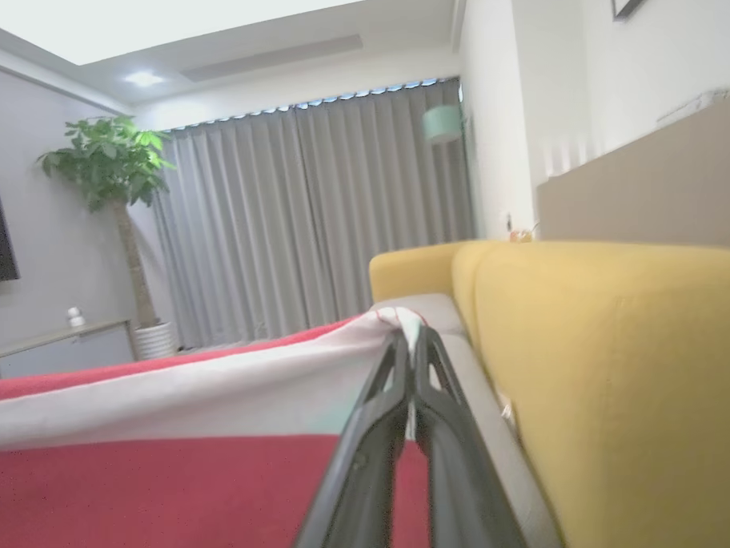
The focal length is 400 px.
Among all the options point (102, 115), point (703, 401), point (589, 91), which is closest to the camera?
point (703, 401)

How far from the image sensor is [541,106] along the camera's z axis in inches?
63.97

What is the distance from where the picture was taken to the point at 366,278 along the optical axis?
3851mm

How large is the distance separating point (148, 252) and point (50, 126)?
3.825 ft

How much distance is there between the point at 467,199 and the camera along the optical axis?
12.003 feet

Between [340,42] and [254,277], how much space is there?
2.208 meters

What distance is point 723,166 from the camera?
1.856ft

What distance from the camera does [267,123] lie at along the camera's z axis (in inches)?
151.99

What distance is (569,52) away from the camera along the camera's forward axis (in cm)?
159.5

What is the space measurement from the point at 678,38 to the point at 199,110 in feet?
12.648

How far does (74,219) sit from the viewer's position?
318.4 cm

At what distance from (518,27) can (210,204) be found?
316.6 centimetres

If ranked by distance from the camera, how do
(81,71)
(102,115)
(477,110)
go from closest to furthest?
(477,110)
(81,71)
(102,115)

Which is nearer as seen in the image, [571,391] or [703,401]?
[703,401]

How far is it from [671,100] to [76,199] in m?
3.740

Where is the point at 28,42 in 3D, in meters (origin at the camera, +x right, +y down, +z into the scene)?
(-2.158, -1.487, 2.773)

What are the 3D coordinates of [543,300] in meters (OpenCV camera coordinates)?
(0.282, 0.042, 0.600)

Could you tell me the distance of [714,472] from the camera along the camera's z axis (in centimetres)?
37.3

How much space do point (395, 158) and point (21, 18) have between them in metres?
2.605

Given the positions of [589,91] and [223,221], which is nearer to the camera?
[589,91]

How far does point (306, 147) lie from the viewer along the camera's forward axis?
12.537ft

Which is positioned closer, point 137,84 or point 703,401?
point 703,401

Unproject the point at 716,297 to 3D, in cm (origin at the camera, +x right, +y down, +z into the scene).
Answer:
(38.0, 2.4, 38.2)
